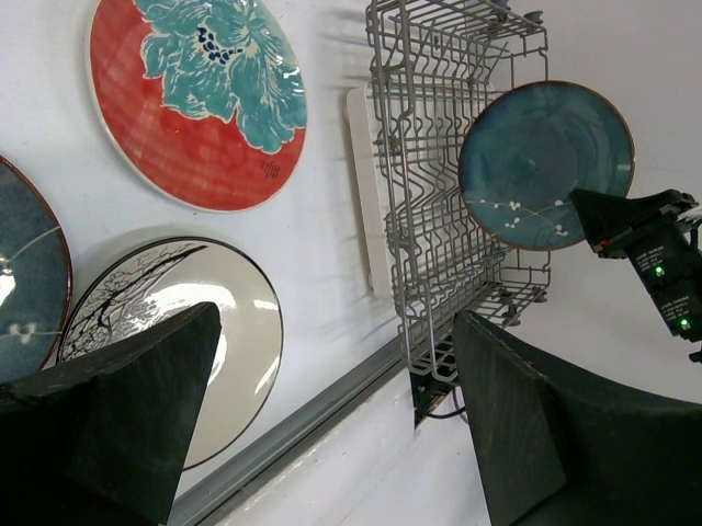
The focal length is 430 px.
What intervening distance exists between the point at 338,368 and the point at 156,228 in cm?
30.4

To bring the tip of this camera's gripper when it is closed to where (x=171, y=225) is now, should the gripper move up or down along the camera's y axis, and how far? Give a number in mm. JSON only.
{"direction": "up", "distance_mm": 55}

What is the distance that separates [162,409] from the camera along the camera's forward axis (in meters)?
0.11

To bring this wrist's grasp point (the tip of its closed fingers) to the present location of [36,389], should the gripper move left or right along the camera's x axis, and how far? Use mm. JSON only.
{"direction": "left", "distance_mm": 48}

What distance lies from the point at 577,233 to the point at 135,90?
0.52 metres

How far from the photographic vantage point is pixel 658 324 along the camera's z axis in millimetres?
787

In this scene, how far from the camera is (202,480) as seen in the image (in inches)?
17.02

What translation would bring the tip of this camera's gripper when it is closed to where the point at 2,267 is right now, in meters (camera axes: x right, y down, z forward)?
(-0.231, -0.016, 0.140)

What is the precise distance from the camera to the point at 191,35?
1.242 feet

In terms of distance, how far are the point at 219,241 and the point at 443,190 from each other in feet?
1.21

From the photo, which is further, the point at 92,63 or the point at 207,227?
the point at 207,227

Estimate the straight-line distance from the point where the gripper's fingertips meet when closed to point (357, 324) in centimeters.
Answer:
45.7

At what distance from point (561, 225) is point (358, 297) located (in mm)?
287

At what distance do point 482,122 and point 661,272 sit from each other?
0.934ft

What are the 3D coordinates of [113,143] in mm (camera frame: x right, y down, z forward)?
(-180, -94, 323)

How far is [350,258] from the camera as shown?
580 mm

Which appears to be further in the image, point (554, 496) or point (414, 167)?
point (414, 167)

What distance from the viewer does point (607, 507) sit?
6.4cm

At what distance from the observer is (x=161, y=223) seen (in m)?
0.38

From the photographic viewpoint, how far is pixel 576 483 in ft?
0.22

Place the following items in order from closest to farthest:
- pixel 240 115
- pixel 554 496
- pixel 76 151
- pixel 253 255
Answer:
pixel 554 496
pixel 76 151
pixel 240 115
pixel 253 255

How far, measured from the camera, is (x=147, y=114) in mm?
353

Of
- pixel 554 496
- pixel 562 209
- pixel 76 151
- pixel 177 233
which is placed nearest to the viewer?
pixel 554 496

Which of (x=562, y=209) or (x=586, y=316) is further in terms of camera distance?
(x=586, y=316)

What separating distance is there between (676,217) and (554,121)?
0.601 feet

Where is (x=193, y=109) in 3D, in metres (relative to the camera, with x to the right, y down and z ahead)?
(-0.142, -0.142, 0.386)

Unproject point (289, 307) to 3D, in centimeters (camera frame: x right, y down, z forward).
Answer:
(-7.3, 4.7, 50.4)
